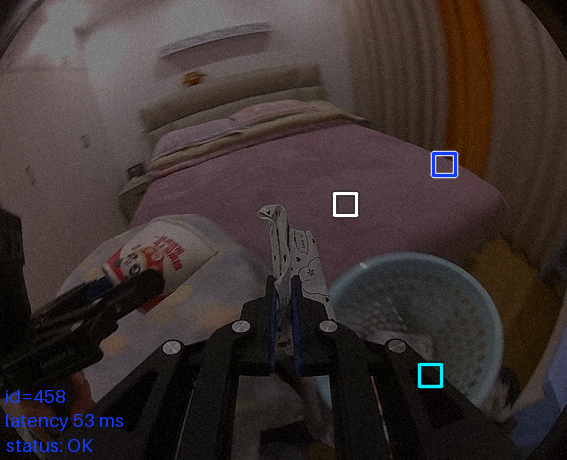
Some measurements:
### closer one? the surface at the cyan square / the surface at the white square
The surface at the cyan square

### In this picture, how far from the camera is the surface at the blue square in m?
0.88 m

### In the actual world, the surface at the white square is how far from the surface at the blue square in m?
0.67 m

